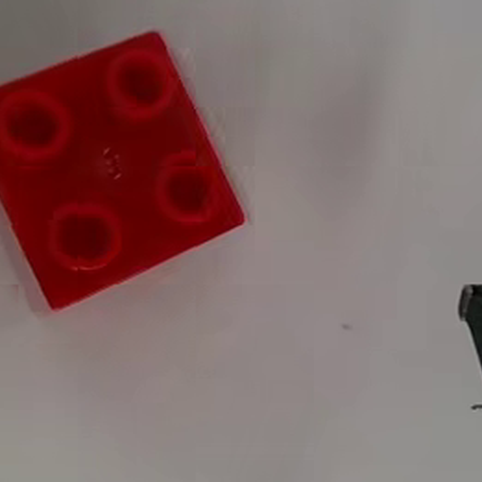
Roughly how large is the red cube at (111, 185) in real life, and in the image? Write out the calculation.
True size ≈ 3.5 cm
Edge pixels: (56, 65), (150, 268)
Size in pixels = √((150 - 56)² + (268 - 65)²) = 224 px
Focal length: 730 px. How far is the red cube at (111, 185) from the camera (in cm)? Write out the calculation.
Depth = focal length × true size / size in pixels = 730 × 3.5 / 224 = 11.4 cm
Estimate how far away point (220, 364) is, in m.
0.141
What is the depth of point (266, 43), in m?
0.154
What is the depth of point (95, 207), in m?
0.111
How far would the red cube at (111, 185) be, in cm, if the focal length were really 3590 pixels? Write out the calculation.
Depth = focal length × true size / size in pixels = 3590 × 3.5 / 224 = 56.1 cm
